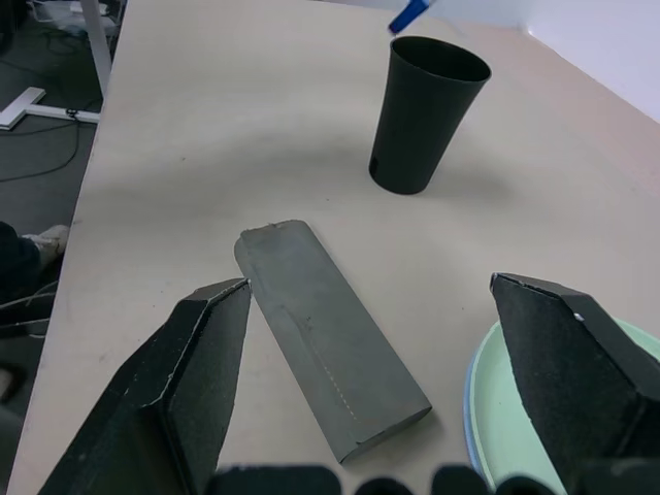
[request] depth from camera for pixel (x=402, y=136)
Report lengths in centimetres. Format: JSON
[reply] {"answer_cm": 30.8}
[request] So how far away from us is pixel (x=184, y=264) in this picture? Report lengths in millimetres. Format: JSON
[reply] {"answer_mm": 258}
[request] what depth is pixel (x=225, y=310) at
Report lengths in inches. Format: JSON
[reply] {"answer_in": 3.3}
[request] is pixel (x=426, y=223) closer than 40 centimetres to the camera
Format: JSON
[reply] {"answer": true}
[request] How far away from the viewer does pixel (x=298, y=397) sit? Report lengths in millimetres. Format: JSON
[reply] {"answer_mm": 216}
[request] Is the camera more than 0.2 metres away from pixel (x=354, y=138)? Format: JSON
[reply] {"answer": true}
